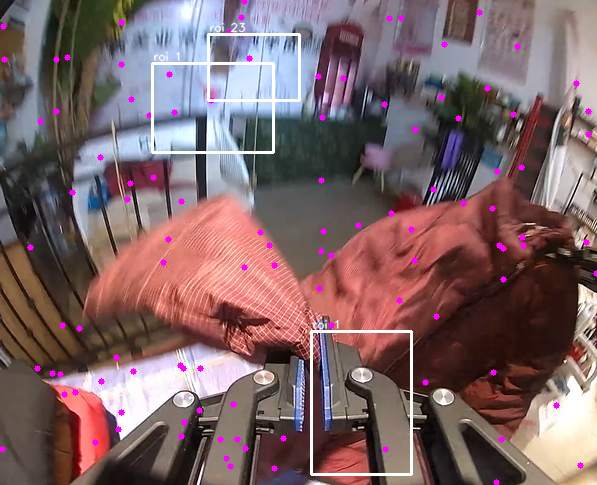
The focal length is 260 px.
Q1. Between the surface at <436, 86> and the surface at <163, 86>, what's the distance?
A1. ~256 centimetres

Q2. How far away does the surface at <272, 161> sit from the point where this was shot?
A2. ~227 centimetres

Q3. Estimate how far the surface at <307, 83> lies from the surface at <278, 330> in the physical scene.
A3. ~292 centimetres

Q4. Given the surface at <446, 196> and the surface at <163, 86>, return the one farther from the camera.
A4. the surface at <446, 196>

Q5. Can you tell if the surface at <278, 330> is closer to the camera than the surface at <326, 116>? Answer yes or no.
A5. yes

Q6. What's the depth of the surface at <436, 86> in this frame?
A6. ~206 centimetres

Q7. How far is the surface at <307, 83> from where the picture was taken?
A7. ~244 centimetres

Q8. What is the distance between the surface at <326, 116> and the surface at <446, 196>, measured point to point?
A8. ~136 centimetres

